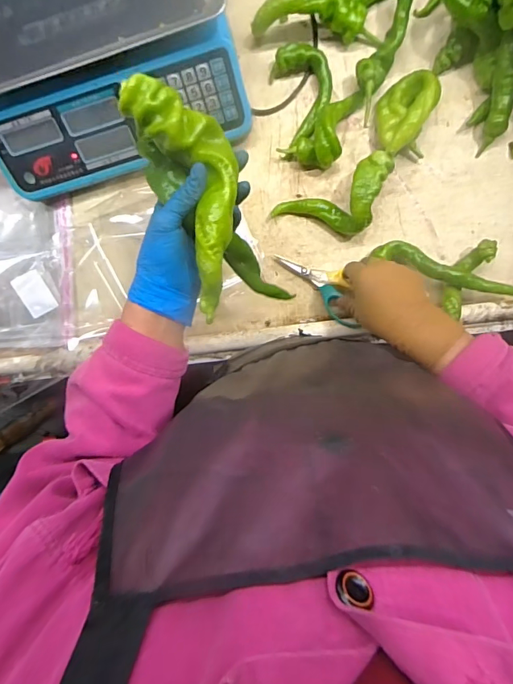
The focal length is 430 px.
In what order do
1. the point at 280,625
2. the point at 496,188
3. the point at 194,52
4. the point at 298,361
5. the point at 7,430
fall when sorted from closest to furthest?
the point at 280,625 < the point at 298,361 < the point at 194,52 < the point at 496,188 < the point at 7,430

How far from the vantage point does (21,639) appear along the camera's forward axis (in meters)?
0.218

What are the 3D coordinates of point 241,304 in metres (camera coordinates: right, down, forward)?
(-0.021, -0.053, 0.603)

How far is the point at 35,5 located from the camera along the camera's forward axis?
491mm

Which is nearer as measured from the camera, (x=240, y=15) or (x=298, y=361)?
(x=298, y=361)

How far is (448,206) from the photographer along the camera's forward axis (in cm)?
57.9

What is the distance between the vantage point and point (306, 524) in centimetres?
23.6

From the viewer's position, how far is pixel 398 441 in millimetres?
277

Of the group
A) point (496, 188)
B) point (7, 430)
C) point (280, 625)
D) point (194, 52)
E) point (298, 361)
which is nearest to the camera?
point (280, 625)

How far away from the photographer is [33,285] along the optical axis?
0.600 m

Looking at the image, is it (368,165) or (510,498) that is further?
(368,165)

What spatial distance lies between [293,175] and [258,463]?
44.3cm

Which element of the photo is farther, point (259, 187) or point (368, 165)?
point (259, 187)

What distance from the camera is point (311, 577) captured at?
0.701 feet

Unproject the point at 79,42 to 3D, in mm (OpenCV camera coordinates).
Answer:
(-203, -344, 495)

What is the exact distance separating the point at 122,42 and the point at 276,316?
372 mm

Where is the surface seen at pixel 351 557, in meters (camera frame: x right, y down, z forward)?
(0.047, 0.106, 0.213)

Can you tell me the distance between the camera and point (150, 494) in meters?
0.275

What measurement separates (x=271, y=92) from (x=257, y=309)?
0.951 ft

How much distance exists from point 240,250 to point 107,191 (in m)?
0.300

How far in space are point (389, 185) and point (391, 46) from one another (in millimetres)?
163

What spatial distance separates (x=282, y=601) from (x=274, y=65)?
0.610m

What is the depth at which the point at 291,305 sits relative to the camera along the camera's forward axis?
1.978ft
